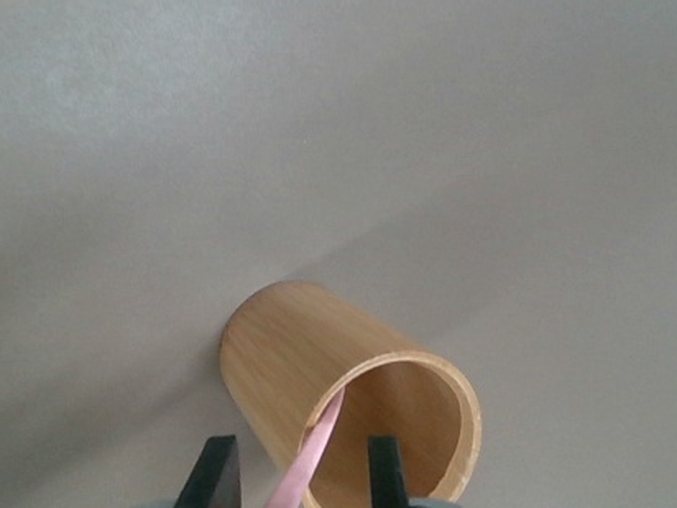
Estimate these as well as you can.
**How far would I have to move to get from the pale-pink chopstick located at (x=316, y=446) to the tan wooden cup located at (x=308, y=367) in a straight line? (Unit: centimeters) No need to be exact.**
~4 centimeters.

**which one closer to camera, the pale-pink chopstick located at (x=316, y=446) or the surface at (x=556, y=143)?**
The pale-pink chopstick located at (x=316, y=446).

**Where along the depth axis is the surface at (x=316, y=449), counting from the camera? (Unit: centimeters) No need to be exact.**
~21 centimeters.

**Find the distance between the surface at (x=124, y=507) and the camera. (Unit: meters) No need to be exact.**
~0.34 meters.

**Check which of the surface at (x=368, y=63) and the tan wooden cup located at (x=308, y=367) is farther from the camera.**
The surface at (x=368, y=63).

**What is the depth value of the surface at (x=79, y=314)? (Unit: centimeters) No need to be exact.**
~31 centimeters.

